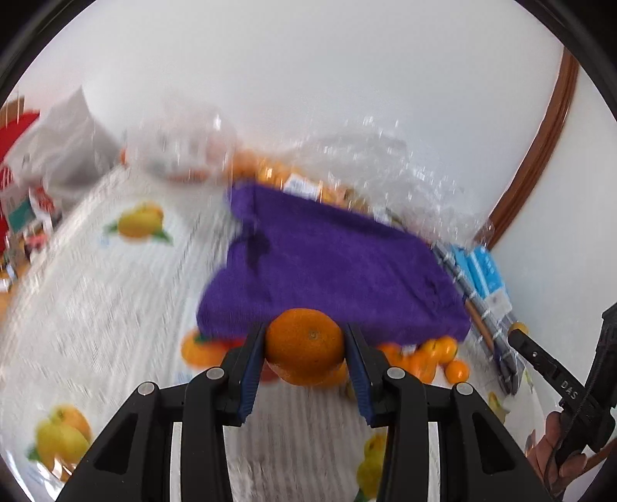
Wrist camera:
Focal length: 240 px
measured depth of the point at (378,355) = 89 mm
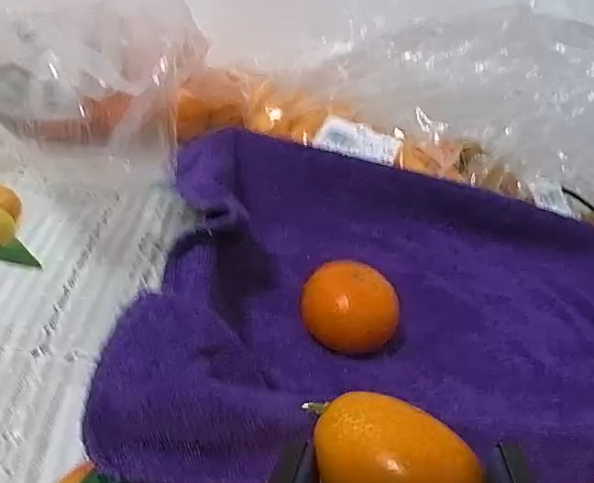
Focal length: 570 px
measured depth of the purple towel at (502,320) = 288 mm
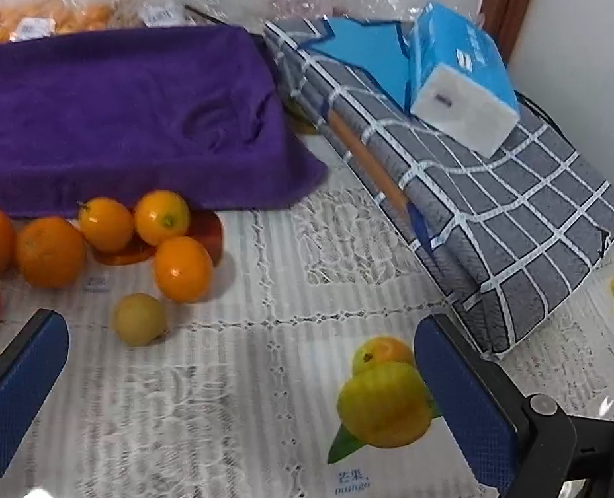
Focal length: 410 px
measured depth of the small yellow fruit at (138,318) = 187 mm
